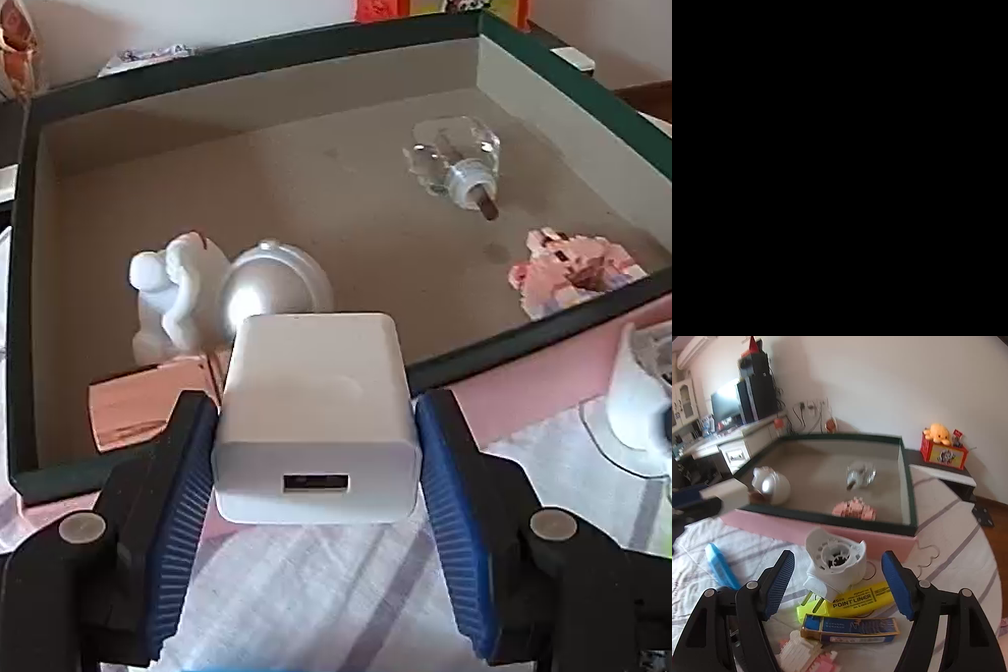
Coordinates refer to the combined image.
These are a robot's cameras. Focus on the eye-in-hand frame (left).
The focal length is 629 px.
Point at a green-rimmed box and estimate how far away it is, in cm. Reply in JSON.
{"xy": [621, 112], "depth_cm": 27.7}
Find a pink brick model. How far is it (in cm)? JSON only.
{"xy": [575, 269], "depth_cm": 23.7}
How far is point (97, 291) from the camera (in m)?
0.28
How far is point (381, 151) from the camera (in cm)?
34.9
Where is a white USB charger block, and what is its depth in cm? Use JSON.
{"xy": [316, 401], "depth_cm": 11.0}
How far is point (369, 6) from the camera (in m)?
1.26
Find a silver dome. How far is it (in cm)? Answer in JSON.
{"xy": [275, 279], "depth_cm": 21.5}
